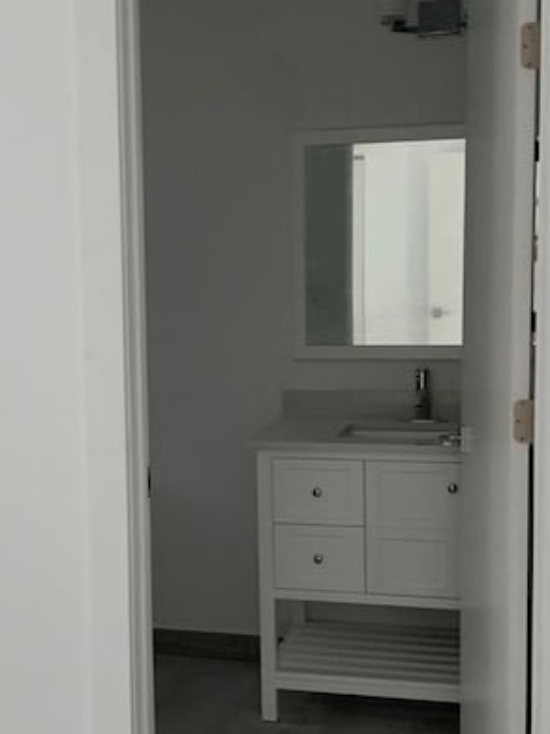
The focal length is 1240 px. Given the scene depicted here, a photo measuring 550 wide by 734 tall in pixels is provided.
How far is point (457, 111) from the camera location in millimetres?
3992

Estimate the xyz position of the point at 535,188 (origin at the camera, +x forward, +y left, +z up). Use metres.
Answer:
(2.41, -0.49, 0.34)

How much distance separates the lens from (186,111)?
425 cm

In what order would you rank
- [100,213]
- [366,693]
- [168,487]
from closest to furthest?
[100,213]
[366,693]
[168,487]

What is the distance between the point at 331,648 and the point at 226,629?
66 centimetres

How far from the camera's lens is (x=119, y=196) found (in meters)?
2.45

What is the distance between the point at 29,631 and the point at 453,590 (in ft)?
4.74

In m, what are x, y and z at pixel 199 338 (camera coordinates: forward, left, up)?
(4.30, 0.26, 0.10)

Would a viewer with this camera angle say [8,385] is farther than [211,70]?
No

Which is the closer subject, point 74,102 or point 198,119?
point 74,102

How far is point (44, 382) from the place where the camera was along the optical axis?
254cm

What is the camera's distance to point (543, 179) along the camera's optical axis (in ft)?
7.71

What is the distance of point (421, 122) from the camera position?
4.01 metres

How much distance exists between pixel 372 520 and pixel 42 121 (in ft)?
5.52

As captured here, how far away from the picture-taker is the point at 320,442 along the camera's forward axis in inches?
146

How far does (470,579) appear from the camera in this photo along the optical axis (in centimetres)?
307

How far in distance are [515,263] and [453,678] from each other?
5.14 ft

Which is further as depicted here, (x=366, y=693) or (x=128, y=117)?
(x=366, y=693)

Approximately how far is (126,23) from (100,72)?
113mm

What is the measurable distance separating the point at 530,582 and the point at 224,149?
2200mm

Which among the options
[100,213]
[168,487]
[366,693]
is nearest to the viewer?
[100,213]

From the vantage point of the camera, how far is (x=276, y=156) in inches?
165

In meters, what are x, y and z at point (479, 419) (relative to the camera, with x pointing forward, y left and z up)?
(2.91, -0.47, -0.12)
